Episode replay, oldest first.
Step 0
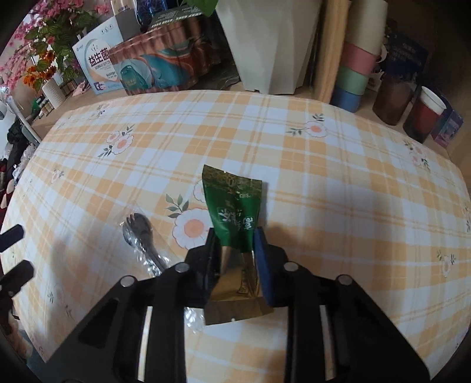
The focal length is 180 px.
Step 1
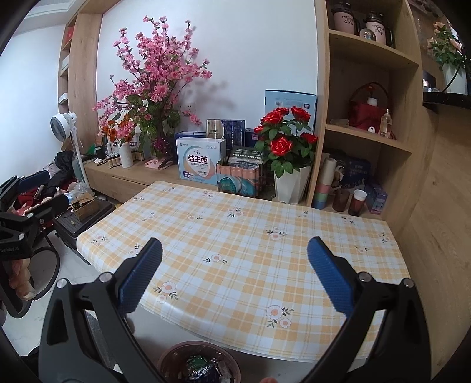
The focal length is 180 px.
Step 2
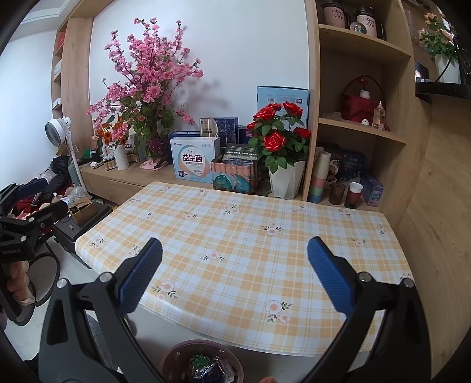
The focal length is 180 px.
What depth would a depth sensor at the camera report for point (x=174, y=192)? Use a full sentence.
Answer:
Relative to the camera, point (x=174, y=192) sits at a depth of 826 millimeters.
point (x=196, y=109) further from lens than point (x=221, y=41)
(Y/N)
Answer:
Y.
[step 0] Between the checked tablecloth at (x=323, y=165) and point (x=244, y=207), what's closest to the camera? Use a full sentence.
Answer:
When the checked tablecloth at (x=323, y=165) and point (x=244, y=207) are compared by distance to the camera, the closer is point (x=244, y=207).
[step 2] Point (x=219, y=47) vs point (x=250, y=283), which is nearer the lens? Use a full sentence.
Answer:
For point (x=219, y=47) versus point (x=250, y=283), closer to the camera is point (x=250, y=283).
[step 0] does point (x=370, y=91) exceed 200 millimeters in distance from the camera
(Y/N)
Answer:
Y.
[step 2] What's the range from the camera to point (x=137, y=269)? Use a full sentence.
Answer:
In camera coordinates, point (x=137, y=269) has a depth of 77 millimeters.
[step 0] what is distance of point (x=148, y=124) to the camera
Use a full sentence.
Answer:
The range from the camera to point (x=148, y=124) is 232 millimeters.
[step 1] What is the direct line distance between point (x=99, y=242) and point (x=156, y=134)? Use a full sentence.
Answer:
Measured in 3D, the distance from point (x=99, y=242) to point (x=156, y=134) is 862 millimeters.
